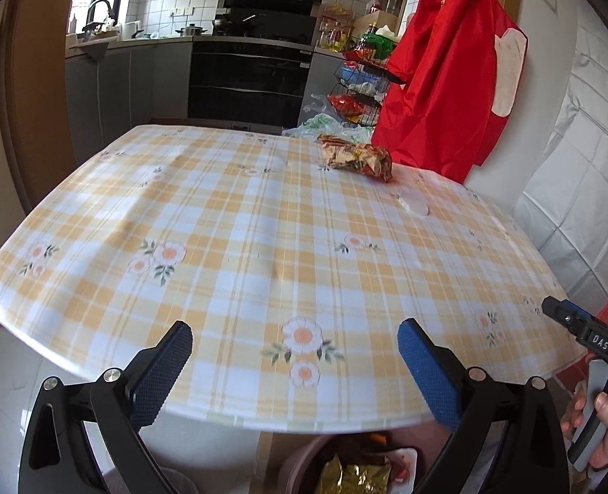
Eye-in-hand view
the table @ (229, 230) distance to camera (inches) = 12.2
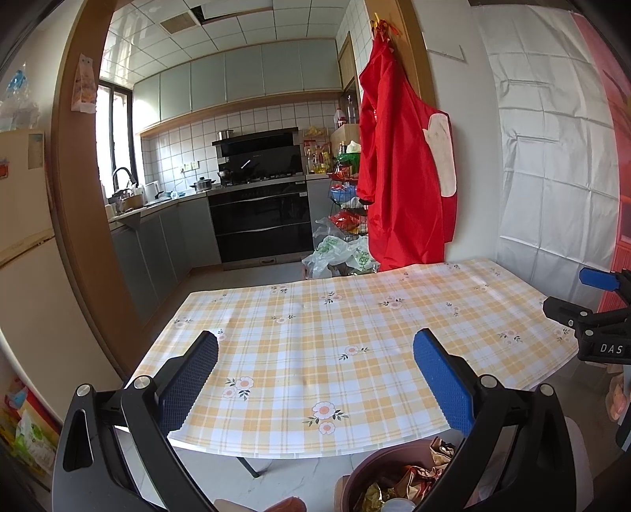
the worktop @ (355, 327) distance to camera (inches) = 22.7
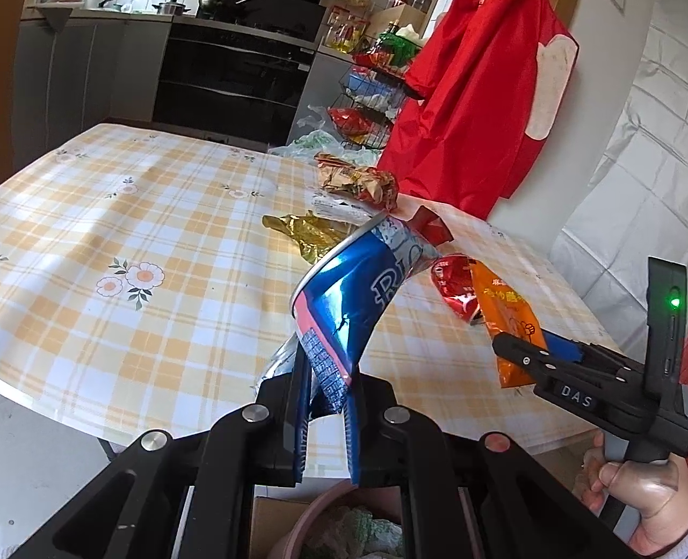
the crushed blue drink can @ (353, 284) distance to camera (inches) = 3.7
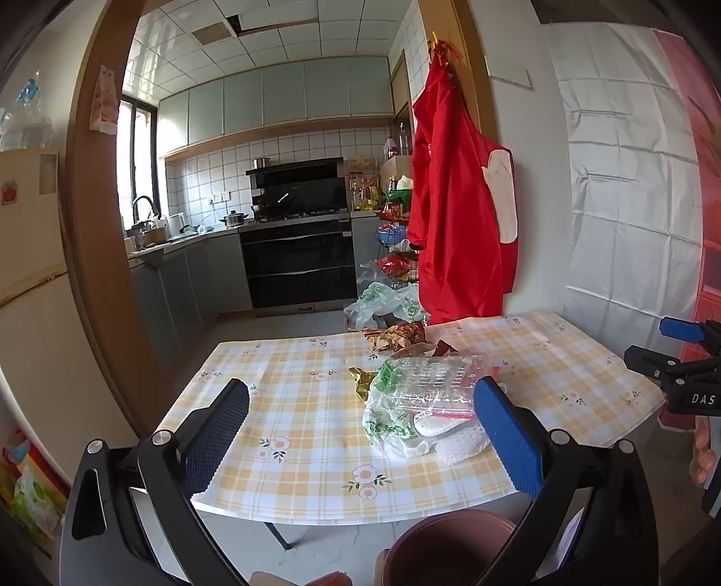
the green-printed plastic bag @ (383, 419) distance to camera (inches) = 17.6
